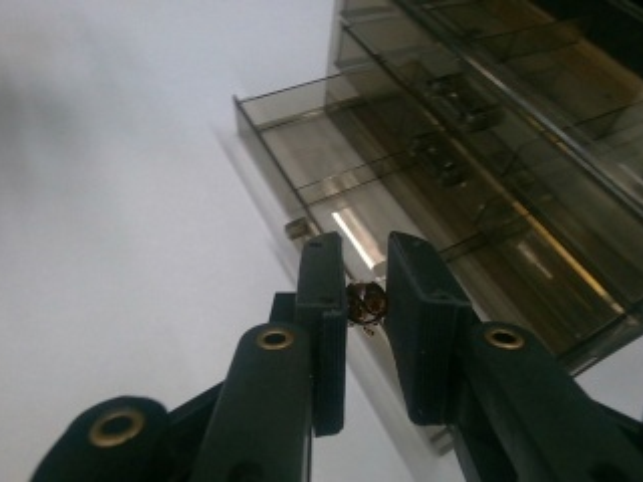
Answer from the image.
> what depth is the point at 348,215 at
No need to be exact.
27 cm
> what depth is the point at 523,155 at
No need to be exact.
18 cm
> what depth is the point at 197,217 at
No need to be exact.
26 cm
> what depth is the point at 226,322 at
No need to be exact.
22 cm
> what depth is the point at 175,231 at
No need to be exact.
25 cm
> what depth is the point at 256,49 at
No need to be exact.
37 cm
